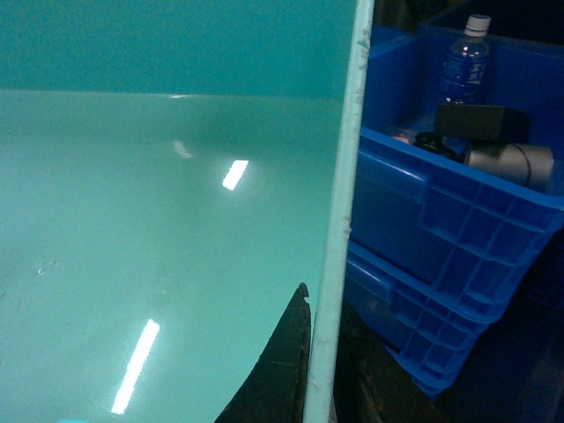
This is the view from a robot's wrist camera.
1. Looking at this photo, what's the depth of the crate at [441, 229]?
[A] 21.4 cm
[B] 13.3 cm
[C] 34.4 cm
[C]
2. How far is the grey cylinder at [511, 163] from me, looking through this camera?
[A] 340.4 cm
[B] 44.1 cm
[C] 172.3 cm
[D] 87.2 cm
[B]
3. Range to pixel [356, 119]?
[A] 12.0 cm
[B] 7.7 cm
[B]
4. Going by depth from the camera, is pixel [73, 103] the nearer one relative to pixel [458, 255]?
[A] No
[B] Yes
[B]
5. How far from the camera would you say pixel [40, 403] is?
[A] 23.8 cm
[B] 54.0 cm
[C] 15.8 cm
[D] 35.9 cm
[C]
